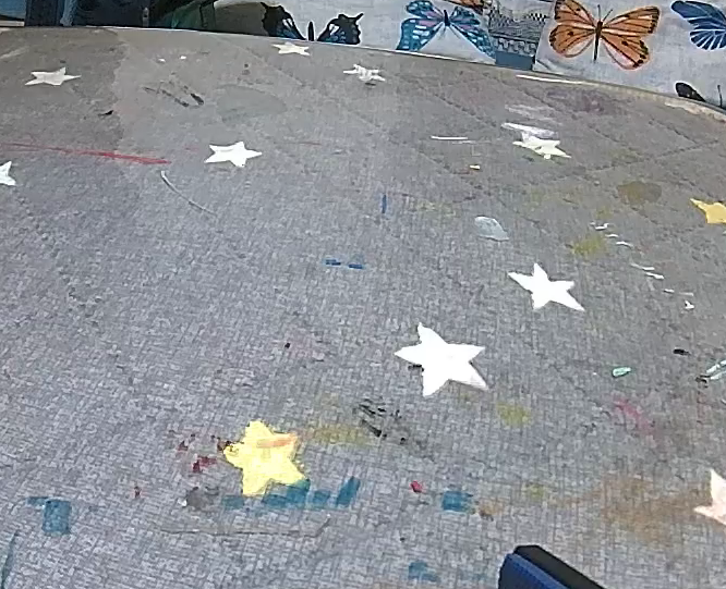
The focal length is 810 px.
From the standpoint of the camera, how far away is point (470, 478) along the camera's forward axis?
0.188 metres

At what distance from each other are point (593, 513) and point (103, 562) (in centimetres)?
11.3

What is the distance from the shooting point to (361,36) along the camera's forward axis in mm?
1520

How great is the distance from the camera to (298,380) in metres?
0.212

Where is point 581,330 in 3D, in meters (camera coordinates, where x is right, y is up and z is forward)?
(0.068, -0.010, 0.245)

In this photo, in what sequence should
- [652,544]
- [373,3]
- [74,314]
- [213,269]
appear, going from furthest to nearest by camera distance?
1. [373,3]
2. [213,269]
3. [74,314]
4. [652,544]

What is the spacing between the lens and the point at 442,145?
355mm

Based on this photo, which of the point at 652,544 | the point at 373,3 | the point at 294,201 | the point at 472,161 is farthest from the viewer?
the point at 373,3

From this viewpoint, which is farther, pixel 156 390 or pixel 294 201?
pixel 294 201

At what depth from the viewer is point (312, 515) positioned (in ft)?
0.569

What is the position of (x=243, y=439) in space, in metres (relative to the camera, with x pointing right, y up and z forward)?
(-0.029, -0.035, 0.192)

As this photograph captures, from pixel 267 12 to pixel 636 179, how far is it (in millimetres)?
1280

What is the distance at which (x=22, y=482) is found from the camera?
171 mm

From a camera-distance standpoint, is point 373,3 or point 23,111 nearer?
point 23,111

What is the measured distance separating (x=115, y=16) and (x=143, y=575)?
3.901 ft

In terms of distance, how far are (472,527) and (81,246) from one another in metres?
0.163

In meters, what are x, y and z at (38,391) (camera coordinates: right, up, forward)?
(-0.085, -0.025, 0.199)

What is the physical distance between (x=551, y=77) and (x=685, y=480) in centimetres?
32.3

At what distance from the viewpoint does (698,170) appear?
1.212ft

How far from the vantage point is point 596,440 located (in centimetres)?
20.4

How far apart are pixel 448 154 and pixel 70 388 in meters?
0.206

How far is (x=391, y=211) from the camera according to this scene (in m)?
0.298
